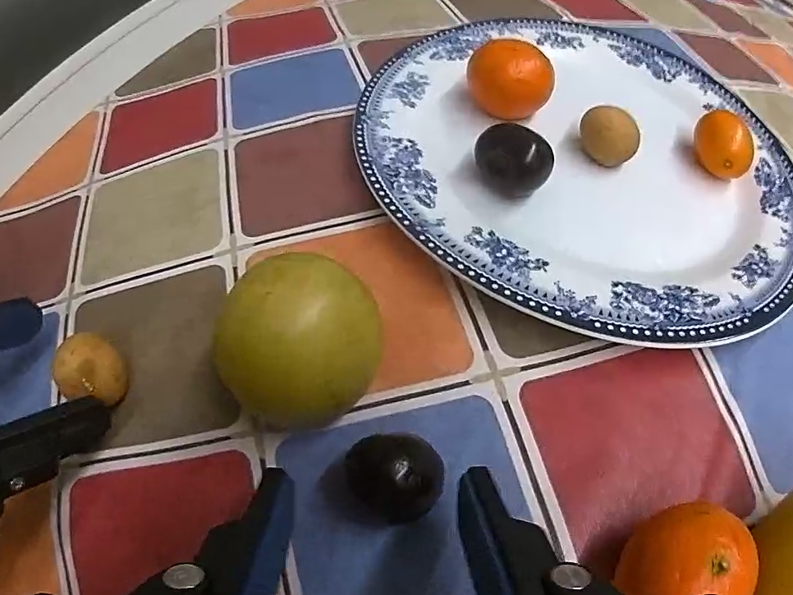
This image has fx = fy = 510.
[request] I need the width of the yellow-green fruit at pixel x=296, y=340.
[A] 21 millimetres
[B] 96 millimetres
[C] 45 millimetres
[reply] [C]
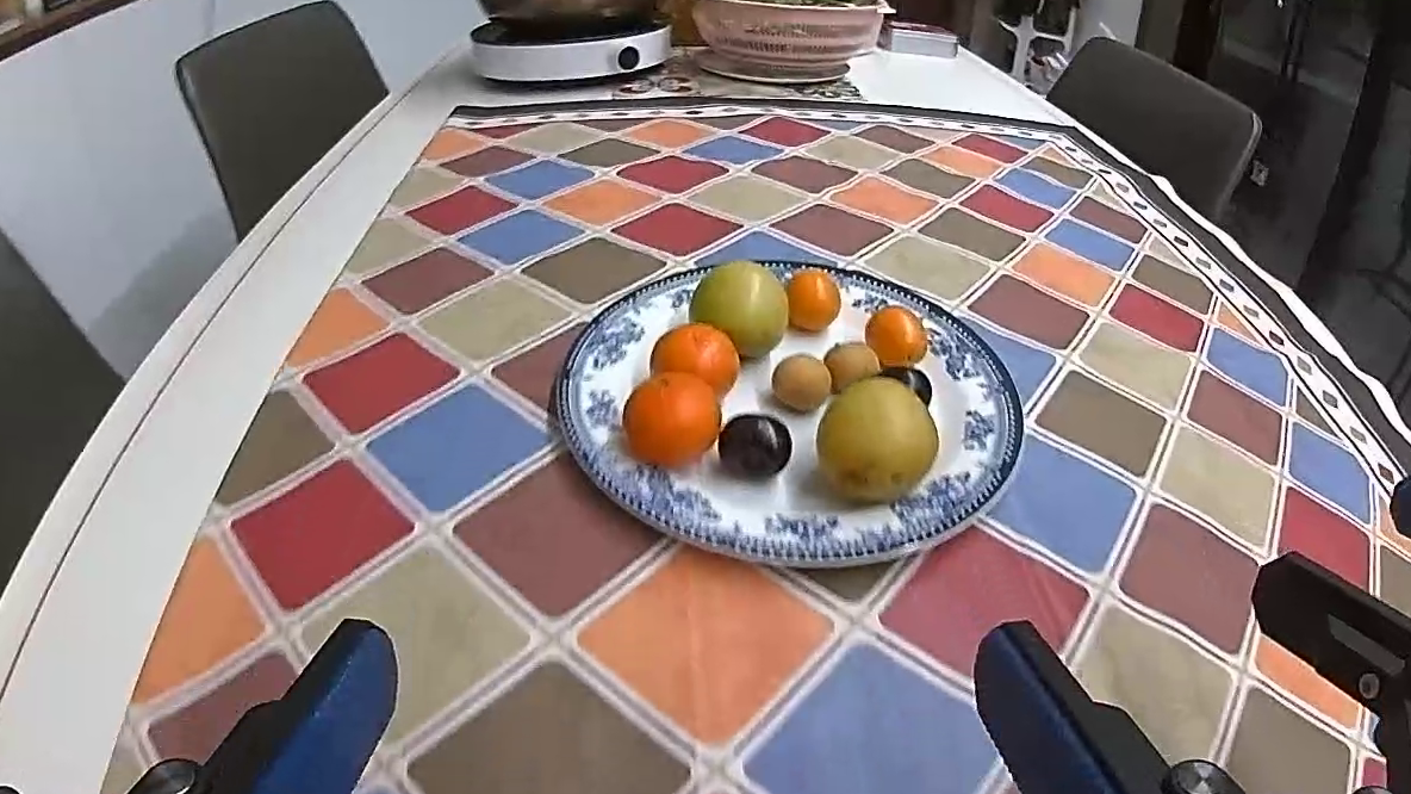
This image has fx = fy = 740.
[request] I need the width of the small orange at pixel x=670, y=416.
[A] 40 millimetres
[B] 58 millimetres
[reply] [A]
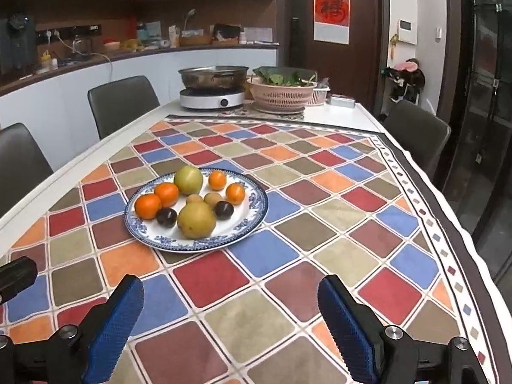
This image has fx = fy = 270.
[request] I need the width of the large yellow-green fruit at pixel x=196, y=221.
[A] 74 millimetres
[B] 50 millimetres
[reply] [B]
